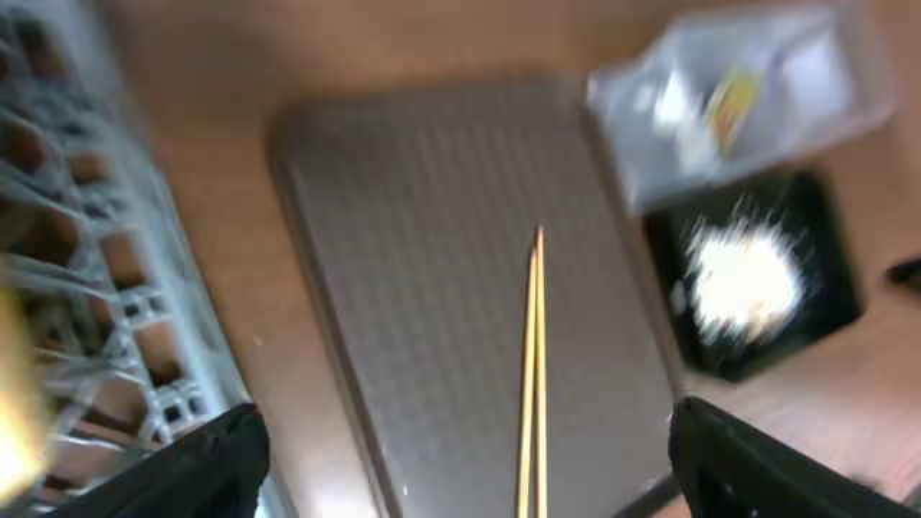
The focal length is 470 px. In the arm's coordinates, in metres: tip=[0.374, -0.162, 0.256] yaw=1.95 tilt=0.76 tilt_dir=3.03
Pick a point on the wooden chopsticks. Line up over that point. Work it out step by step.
Wooden chopsticks: at (536, 376)
Spot straight below the gripper: (306, 372)
Error right in the picture ~ 0.187 m
Error up in the picture ~ -0.003 m
Picture right, in the arm's axes = (cos(yaw), sin(yaw)) = (cos(1.95), sin(1.95)) = (-0.370, 0.929)
Picture up, in the arm's axes = (-sin(yaw), cos(yaw)) = (-0.929, -0.370)
Move = error right * picture right + error up * picture up = 0.187 * (-0.370, 0.929) + (-0.003) * (-0.929, -0.370) = (-0.066, 0.175) m
Target = tip + move = (0.374, -0.162) + (-0.066, 0.175) = (0.308, 0.013) m
Length of the move = sqrt((-0.066)**2 + 0.175**2) = 0.187 m
Lined up before moving (within 0.02 m)? 0.187 >= 0.02, so no
